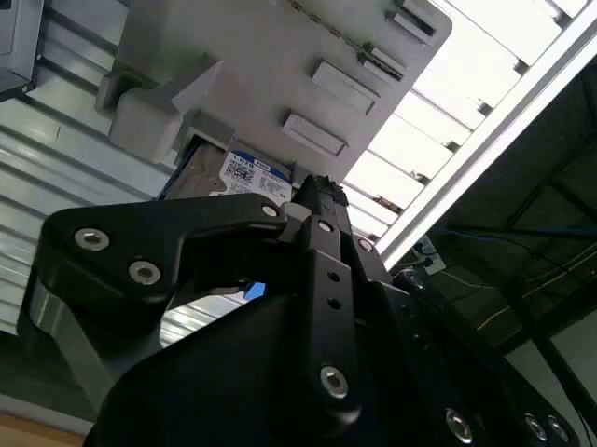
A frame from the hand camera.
Can you see whether the spot at pixel x=213, y=91 or the spot at pixel x=499, y=319 is farther from the camera?

The spot at pixel x=499, y=319

Judge whether the spot at pixel x=383, y=225 lies more than 10 inches away from the camera.

Yep

Where along the depth axis is the spot at pixel x=77, y=33, counting from the camera? A rough figure will do.

11 inches

How far away does the spot at pixel x=448, y=101 sit from the point where this was shot? A rough figure will do.

12 inches

What's the distance to the spot at pixel x=100, y=155 from the camera position? A rough figure will do.

14 inches

does the spot at pixel x=232, y=220 sit further than 3.1 inches away from the lens

Yep

